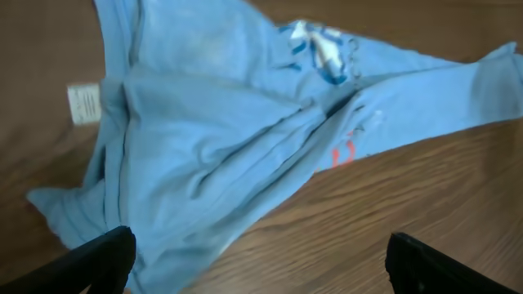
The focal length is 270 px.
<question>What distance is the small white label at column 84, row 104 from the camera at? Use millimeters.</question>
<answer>It's about 191 mm away.</answer>
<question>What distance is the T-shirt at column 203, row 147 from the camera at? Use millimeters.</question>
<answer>It's about 197 mm away.</answer>
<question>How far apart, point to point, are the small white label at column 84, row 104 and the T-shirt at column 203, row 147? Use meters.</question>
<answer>Somewhere around 0.091 m.</answer>
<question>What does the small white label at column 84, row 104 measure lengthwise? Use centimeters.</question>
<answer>I'd say 2.9 cm.</answer>
